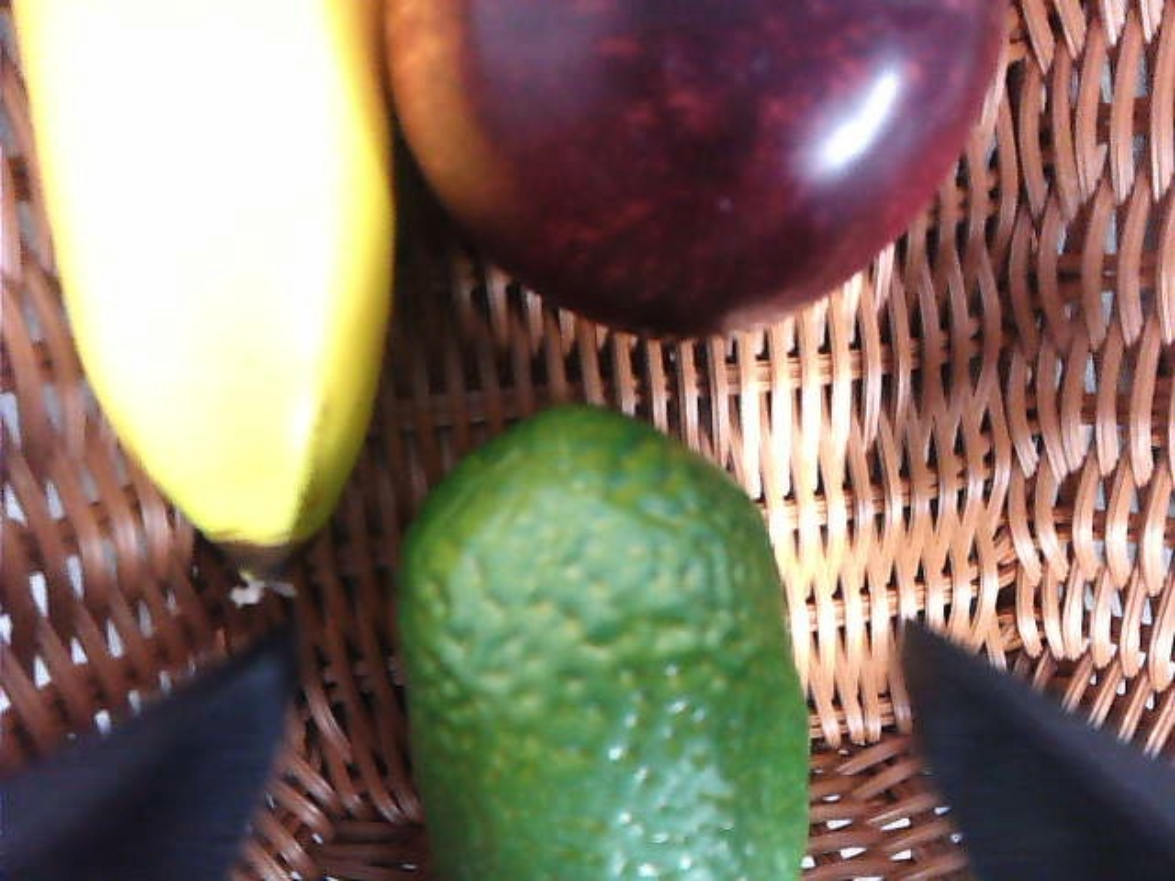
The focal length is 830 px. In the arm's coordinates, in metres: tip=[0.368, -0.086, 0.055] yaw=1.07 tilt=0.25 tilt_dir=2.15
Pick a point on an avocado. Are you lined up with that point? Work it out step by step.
Avocado: pixel (599, 661)
Going straight down, the gripper lands at: (608, 641)
Offset right in the image ~ -0.004 m
Offset up in the image ~ 0.010 m (measured parallel to the ground, though from here the point appears below the landing spot)
Image right, in the arm's axes = (cos(yaw), sin(yaw)) = (cos(1.07), sin(1.07)) = (0.480, 0.877)
Image up, in the arm's axes = (-sin(yaw), cos(yaw)) = (-0.877, 0.480)
Move = offset right * image right + offset up * image up = -0.004 * (0.480, 0.877) + 0.010 * (-0.877, 0.480) = (-0.011, 0.001) m
Goal = tip + move = (0.368, -0.086) + (-0.011, 0.001) = (0.357, -0.085) m
Length of the move = sqrt((-0.011)**2 + 0.001**2) = 0.011 m
Lined up (within 0.02 m)? 0.011 < 0.02, so yes
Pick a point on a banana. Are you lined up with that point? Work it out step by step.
Banana: pixel (223, 256)
Going straight down, the gripper lands at: (608, 641)
Offset right in the image ~ -0.046 m
Offset up in the image ~ 0.055 m
Image right, in the arm's axes = (cos(yaw), sin(yaw)) = (cos(1.07), sin(1.07)) = (0.480, 0.877)
Image up, in the arm's axes = (-sin(yaw), cos(yaw)) = (-0.877, 0.480)
Move = offset right * image right + offset up * image up = -0.046 * (0.480, 0.877) + 0.055 * (-0.877, 0.480) = (-0.070, -0.014) m
Goal = tip + move = (0.368, -0.086) + (-0.070, -0.014) = (0.298, -0.100) m
Length of the move = sqrt((-0.070)**2 + (-0.014)**2) = 0.071 m
Lined up (within 0.02 m)? 0.071 >= 0.02, so no
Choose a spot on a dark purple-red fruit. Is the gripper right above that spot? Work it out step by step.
Dark purple-red fruit: pixel (698, 149)
Going straight down, the gripper lands at: (608, 641)
Offset right in the image ~ 0.004 m
Offset up in the image ~ 0.063 m
Image right, in the arm's axes = (cos(yaw), sin(yaw)) = (cos(1.07), sin(1.07)) = (0.480, 0.877)
Image up, in the arm's axes = (-sin(yaw), cos(yaw)) = (-0.877, 0.480)
Move = offset right * image right + offset up * image up = 0.004 * (0.480, 0.877) + 0.063 * (-0.877, 0.480) = (-0.053, 0.034) m
Goal = tip + move = (0.368, -0.086) + (-0.053, 0.034) = (0.315, -0.052) m
Length of the move = sqrt((-0.053)**2 + 0.034**2) = 0.063 m
Lined up (within 0.02 m)? 0.063 >= 0.02, so no
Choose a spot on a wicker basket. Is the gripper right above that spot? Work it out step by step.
Wicker basket: pixel (955, 457)
Going straight down, the gripper lands at: (608, 641)
Offset right in the image ~ 0.068 m
Offset up in the image ~ 0.022 m
Image right, in the arm's axes = (cos(yaw), sin(yaw)) = (cos(1.07), sin(1.07)) = (0.480, 0.877)
Image up, in the arm's axes = (-sin(yaw), cos(yaw)) = (-0.877, 0.480)
Move = offset right * image right + offset up * image up = 0.068 * (0.480, 0.877) + 0.022 * (-0.877, 0.480) = (0.013, 0.070) m
Goal = tip + move = (0.368, -0.086) + (0.013, 0.070) = (0.381, -0.016) m
Length of the move = sqrt(0.013**2 + 0.070**2) = 0.071 m
Lined up (within 0.02 m)? 0.071 >= 0.02, so no
